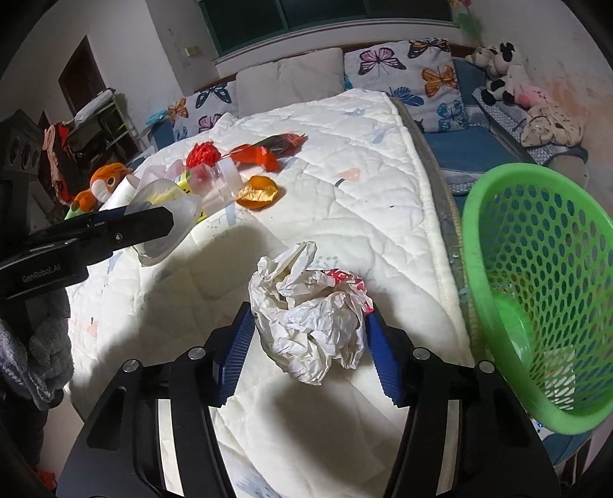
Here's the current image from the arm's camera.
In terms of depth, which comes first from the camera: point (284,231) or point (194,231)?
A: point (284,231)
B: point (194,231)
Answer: A: point (284,231)
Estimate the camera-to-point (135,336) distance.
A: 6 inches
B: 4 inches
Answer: A: 6 inches
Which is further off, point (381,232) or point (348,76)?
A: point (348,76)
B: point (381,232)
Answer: A: point (348,76)
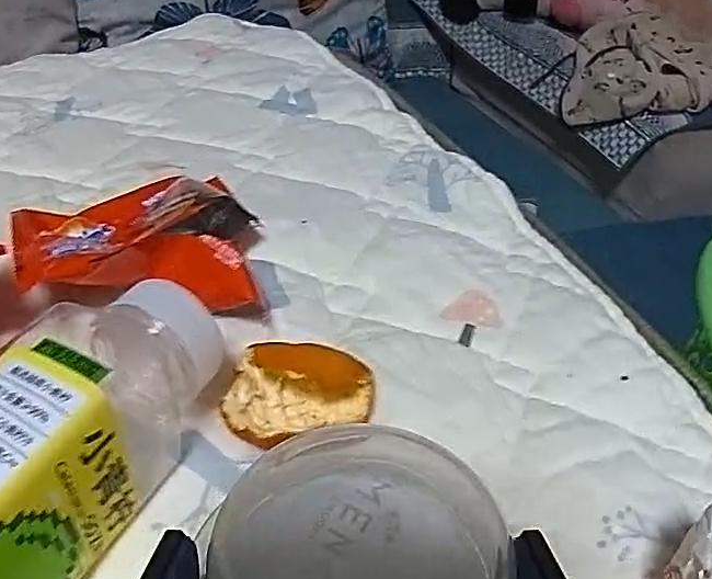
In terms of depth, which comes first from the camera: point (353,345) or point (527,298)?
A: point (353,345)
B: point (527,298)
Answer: A: point (353,345)
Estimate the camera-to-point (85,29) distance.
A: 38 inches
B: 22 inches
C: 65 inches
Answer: A: 38 inches
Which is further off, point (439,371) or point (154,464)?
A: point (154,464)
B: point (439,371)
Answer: B: point (439,371)
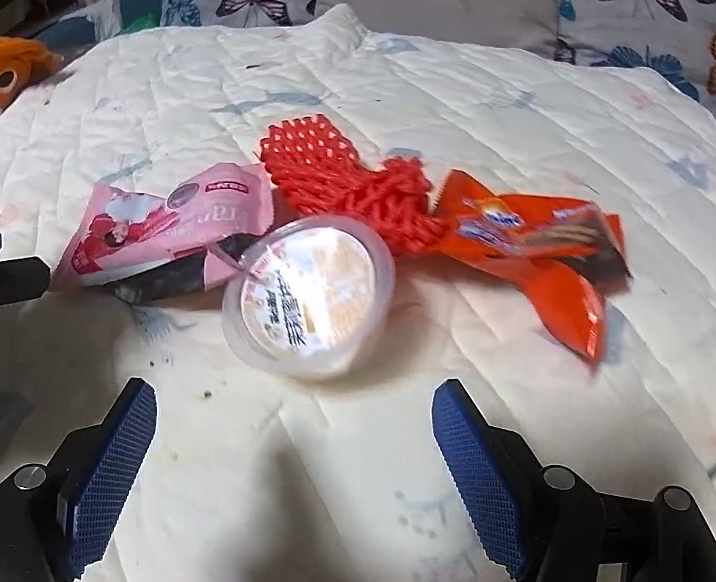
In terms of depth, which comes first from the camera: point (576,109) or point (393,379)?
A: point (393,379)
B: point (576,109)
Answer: A: point (393,379)
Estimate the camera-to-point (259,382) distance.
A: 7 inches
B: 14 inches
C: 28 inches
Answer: A: 7 inches
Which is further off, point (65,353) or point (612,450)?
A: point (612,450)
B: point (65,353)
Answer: B: point (65,353)
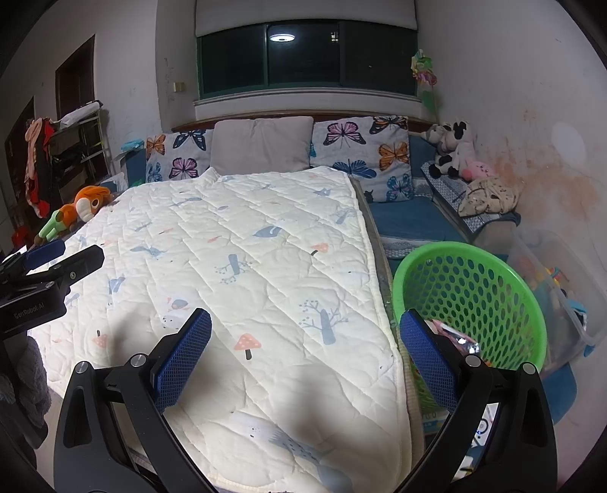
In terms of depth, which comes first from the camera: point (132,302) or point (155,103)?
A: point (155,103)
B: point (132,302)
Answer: B: point (132,302)
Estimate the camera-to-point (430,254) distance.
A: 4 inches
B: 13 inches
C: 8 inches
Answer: B: 13 inches
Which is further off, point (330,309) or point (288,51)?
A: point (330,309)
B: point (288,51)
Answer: B: point (288,51)
